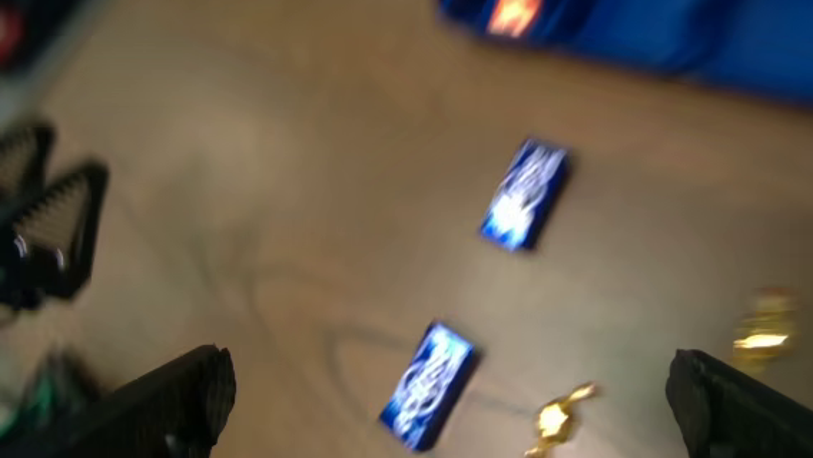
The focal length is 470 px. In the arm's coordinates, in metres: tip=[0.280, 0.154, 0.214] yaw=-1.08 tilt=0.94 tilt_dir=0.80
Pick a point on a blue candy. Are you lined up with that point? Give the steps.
Blue candy: at (526, 195)
Spot straight below the gripper: (595, 380)
Gap right in the image ≈ -0.033 m
Gap up in the image ≈ 0.120 m
Image right, in the arm's axes = (cos(yaw), sin(yaw)) = (cos(-1.08), sin(-1.08)) = (0.471, -0.882)
Image up, in the arm's axes = (-sin(yaw), cos(yaw)) = (0.882, 0.471)
Move = gap right · image right + gap up · image up = -0.033 · (0.471, -0.882) + 0.120 · (0.882, 0.471) = (0.090, 0.086) m
Goal = tip + move = (0.280, 0.154) + (0.090, 0.086) = (0.370, 0.240) m
Distance to move = √(0.090² + 0.086²) = 0.124 m
Lined up (within 0.02 m)? 0.124 ≥ 0.02, so no
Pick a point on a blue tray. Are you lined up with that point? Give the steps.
Blue tray: at (716, 9)
Spot straight below the gripper: (595, 380)
Gap right in the image ≈ 0.101 m
Gap up in the image ≈ 0.228 m
Image right, in the arm's axes = (cos(yaw), sin(yaw)) = (cos(-1.08), sin(-1.08)) = (0.471, -0.882)
Image up, in the arm's axes = (-sin(yaw), cos(yaw)) = (0.882, 0.471)
Move = gap right · image right + gap up · image up = 0.101 · (0.471, -0.882) + 0.228 · (0.882, 0.471) = (0.249, 0.018) m
Goal = tip + move = (0.280, 0.154) + (0.249, 0.018) = (0.529, 0.172) m
Distance to move = √(0.249² + 0.018²) = 0.250 m
Lined up (within 0.02 m)? 0.250 ≥ 0.02, so no
